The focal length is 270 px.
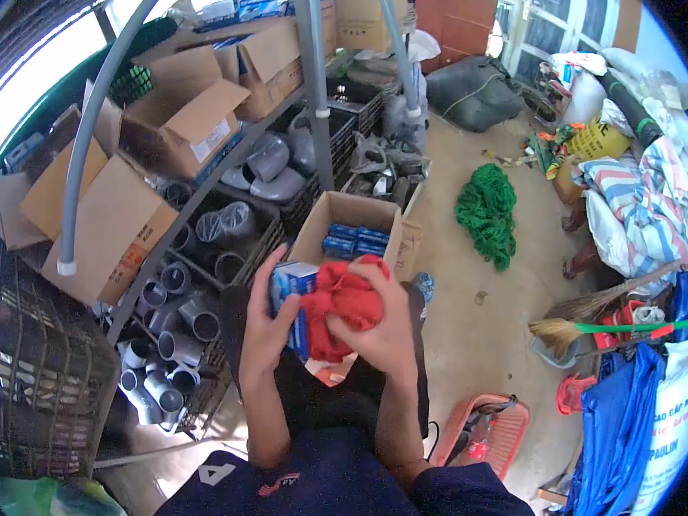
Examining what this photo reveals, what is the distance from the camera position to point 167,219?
1.317ft

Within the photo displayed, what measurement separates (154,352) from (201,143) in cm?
78.7

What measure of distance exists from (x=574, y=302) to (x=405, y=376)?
147.8 centimetres

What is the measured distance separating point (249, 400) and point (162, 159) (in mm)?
404

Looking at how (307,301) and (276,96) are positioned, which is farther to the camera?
(276,96)

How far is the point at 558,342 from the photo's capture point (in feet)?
3.256

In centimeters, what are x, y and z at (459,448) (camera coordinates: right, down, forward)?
(52.0, 81.7, 85.2)

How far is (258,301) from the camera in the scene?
293mm

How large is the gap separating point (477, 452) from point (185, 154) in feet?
4.499

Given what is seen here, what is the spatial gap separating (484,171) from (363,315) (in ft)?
4.802

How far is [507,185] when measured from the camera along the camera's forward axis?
130.6 cm

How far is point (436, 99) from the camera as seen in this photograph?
61.50 inches

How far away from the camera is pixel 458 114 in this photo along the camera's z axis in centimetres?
156.9

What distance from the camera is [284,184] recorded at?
996 millimetres

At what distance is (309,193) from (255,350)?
2.705ft

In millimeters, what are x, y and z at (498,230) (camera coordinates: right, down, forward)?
(800, -145, 1195)

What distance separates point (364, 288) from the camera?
0.881 ft

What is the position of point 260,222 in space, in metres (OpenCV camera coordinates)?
(-0.308, -0.131, 0.950)

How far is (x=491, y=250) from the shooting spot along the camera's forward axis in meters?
1.197
